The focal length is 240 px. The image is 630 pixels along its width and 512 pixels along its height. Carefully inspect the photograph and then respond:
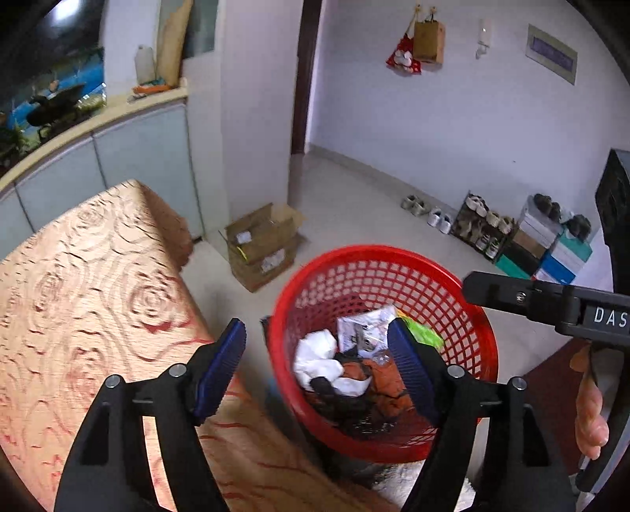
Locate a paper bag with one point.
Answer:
(429, 41)

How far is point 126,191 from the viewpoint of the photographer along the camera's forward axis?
0.277 metres

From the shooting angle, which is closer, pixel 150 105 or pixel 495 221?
pixel 150 105

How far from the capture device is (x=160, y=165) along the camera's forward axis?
2.488ft

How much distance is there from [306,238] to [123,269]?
110.6 centimetres

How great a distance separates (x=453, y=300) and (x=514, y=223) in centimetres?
158.5

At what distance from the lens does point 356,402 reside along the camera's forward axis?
182 mm

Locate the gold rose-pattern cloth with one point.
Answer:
[91, 299]

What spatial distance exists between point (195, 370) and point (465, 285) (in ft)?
0.453

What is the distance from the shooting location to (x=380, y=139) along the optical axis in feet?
5.562

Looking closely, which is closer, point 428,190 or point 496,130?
point 496,130

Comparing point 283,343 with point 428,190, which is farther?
point 428,190

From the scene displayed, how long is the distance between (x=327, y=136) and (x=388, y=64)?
0.916 meters

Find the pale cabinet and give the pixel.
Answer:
(106, 162)

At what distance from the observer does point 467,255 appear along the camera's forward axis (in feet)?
4.341

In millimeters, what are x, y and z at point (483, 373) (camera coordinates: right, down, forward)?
(151, 100, 162)

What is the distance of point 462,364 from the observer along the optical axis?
0.651ft

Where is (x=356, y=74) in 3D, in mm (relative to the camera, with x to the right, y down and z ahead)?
(322, -1476, 1471)

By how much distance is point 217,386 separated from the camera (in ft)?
0.246

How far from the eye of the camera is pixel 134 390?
0.060 metres
